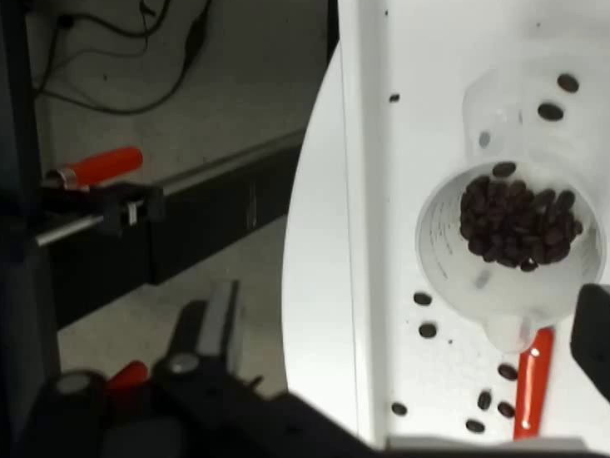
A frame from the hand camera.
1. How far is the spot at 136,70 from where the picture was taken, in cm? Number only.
137.8
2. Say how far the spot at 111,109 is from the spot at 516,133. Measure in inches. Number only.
49.0
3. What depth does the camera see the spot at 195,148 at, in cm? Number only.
137.1
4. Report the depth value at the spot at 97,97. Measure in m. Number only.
1.439
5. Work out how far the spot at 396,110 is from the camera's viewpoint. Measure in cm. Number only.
37.9
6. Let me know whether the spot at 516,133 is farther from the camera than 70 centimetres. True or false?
false
